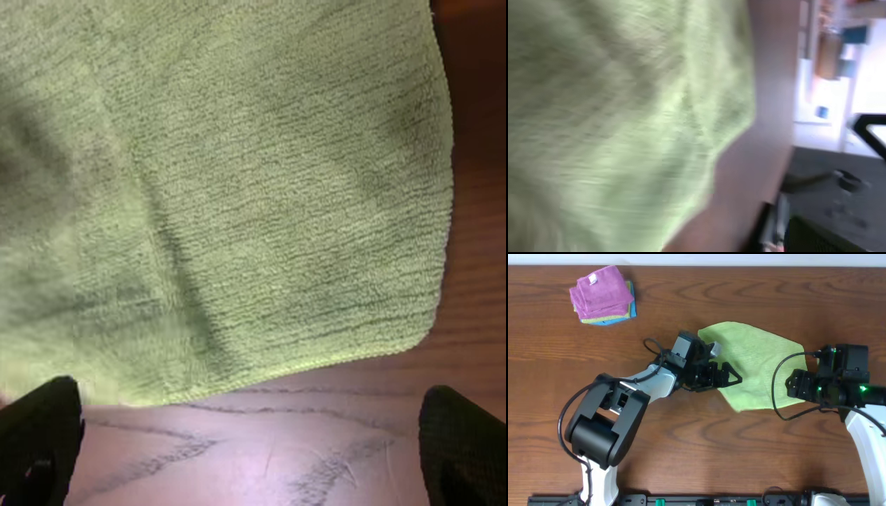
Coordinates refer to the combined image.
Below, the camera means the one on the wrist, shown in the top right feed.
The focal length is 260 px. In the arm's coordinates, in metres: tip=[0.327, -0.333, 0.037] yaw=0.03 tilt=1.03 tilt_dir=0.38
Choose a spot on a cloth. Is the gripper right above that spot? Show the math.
Cloth: pixel (567, 109)
Where the gripper would land: (587, 200)
Error right in the image ≈ -0.005 m
Error up in the image ≈ 0.040 m
Image right, in the arm's axes = (cos(yaw), sin(yaw)) = (cos(0.03), sin(0.03)) = (1.000, 0.030)
Image up, in the arm's axes = (-sin(yaw), cos(yaw)) = (-0.030, 1.000)
Move = error right * image right + error up * image up = -0.005 * (1.000, 0.030) + 0.040 * (-0.030, 1.000) = (-0.006, 0.040) m
Target = tip + move = (0.327, -0.333) + (-0.006, 0.040) = (0.321, -0.293) m
Length of the move = sqrt((-0.006)^2 + 0.040^2) = 0.040 m
Lined up (within 0.02 m)? 0.040 >= 0.02, so no
